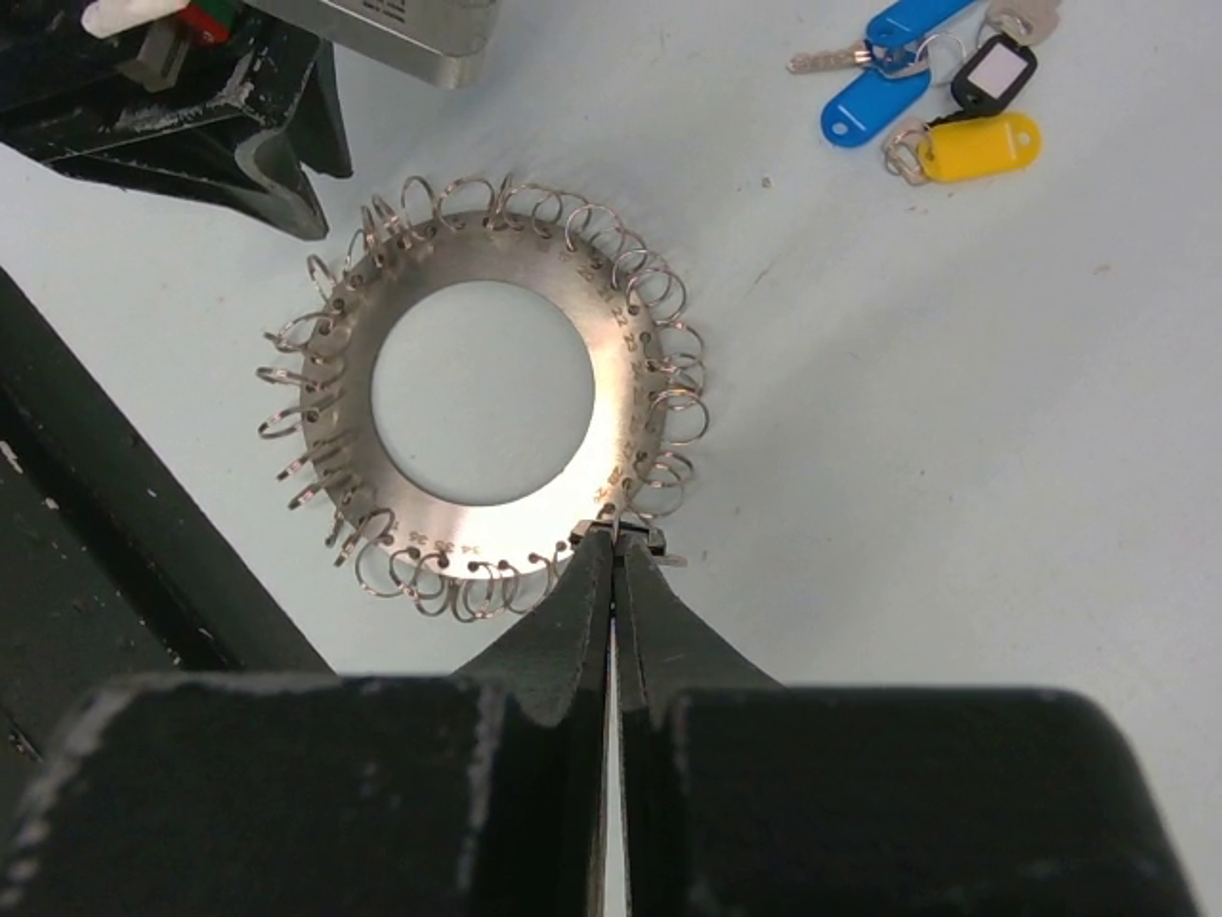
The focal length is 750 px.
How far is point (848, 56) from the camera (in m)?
0.286
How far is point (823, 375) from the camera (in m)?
0.283
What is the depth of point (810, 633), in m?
0.278
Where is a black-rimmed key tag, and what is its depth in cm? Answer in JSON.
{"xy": [1003, 65], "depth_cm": 27.9}
